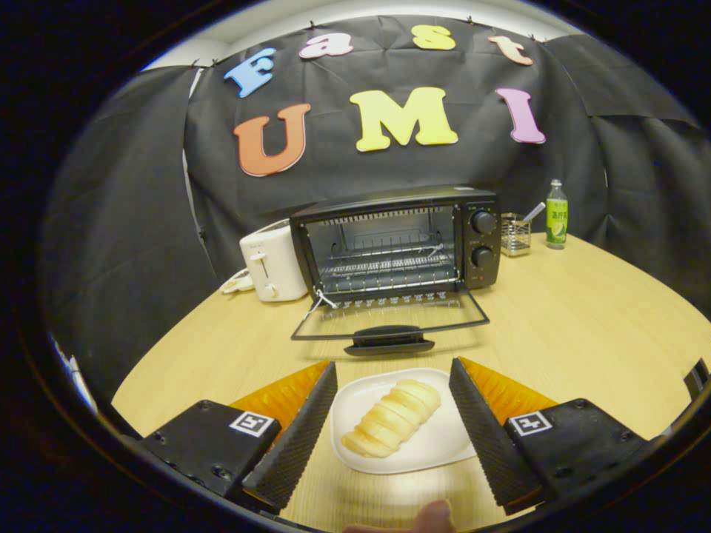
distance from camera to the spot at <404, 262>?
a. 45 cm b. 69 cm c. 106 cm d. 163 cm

a. 45 cm

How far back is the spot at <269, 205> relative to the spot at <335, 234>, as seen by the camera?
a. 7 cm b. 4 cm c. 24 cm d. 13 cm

c. 24 cm

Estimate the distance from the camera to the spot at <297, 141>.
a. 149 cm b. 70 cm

b. 70 cm

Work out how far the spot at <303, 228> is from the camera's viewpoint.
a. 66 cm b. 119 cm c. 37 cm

c. 37 cm

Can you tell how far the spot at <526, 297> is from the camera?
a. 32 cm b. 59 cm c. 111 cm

a. 32 cm

